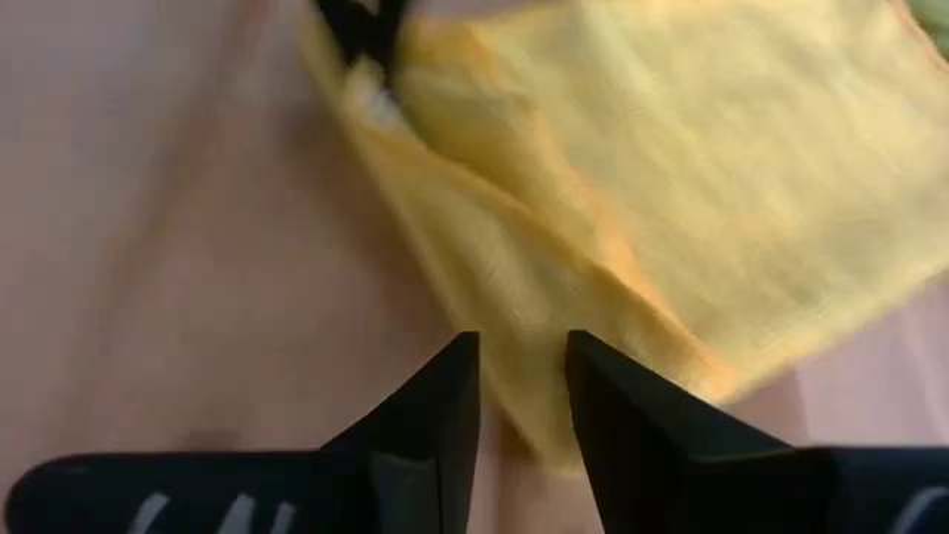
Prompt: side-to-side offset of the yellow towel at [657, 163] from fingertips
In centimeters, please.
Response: right: 4 centimeters

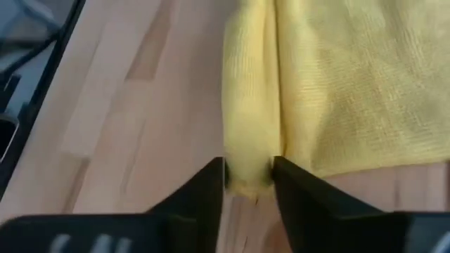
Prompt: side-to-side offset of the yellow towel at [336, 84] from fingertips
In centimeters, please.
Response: right: 5 centimeters

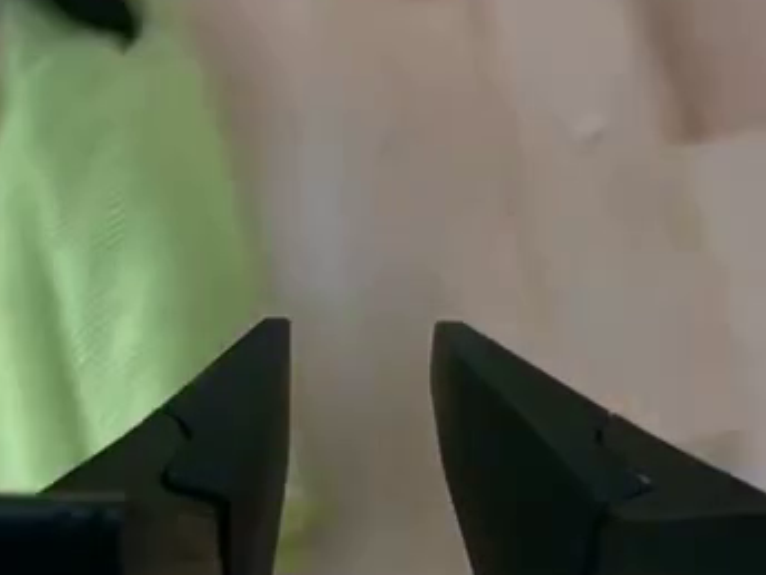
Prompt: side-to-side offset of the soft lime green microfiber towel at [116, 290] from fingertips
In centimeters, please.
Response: left: 6 centimeters

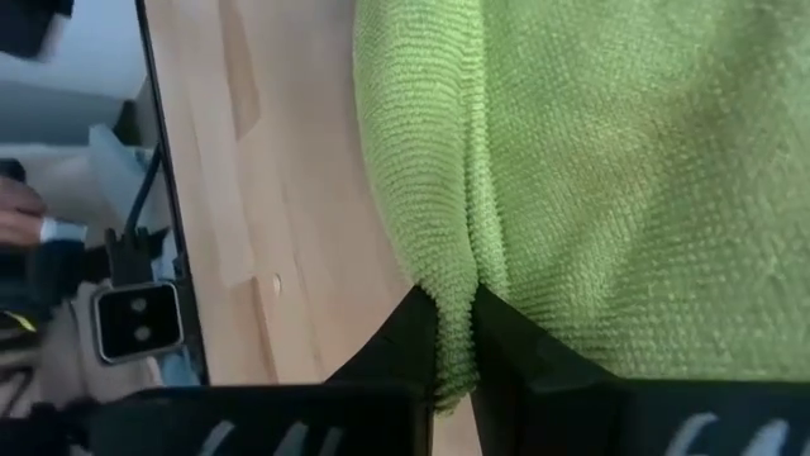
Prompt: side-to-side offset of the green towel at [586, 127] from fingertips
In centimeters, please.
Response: right: 3 centimeters

